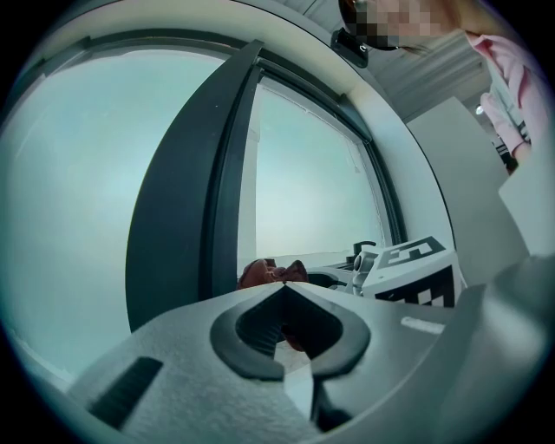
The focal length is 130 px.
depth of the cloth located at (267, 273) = 13.4 cm
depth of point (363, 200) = 58.4 cm
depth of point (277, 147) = 37.3 cm
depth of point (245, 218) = 26.9 cm
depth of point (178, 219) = 11.3 cm
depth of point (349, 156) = 65.1 cm
